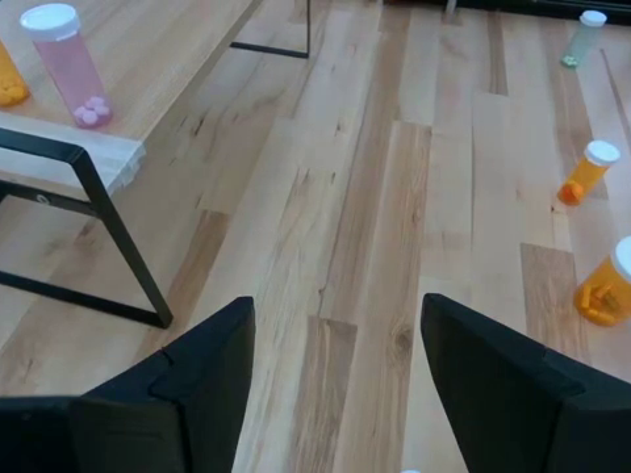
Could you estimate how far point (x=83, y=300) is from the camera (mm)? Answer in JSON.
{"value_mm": 342}
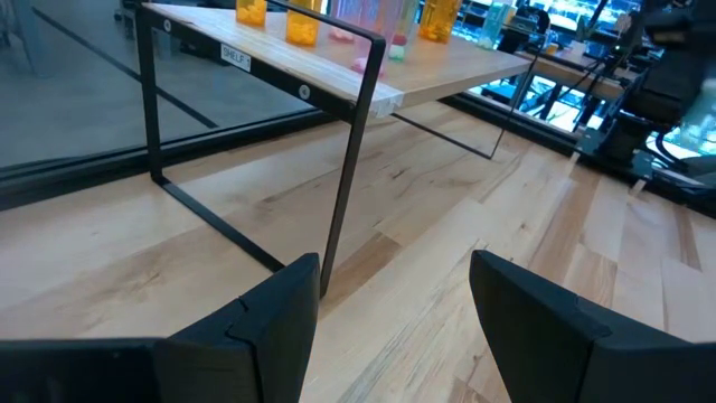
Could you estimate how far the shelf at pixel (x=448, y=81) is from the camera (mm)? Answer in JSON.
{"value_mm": 269}
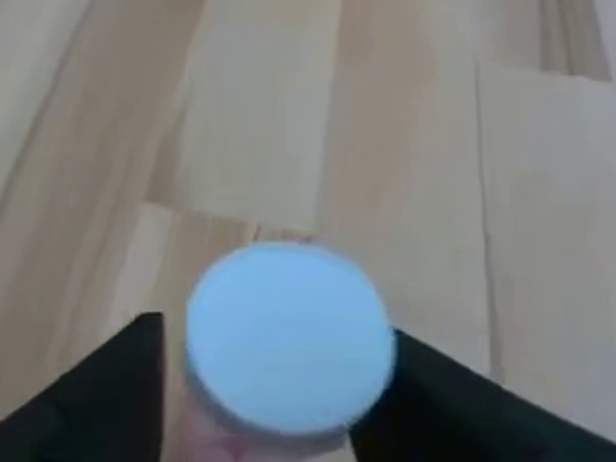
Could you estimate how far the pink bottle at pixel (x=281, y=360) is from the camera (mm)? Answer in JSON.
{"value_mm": 78}
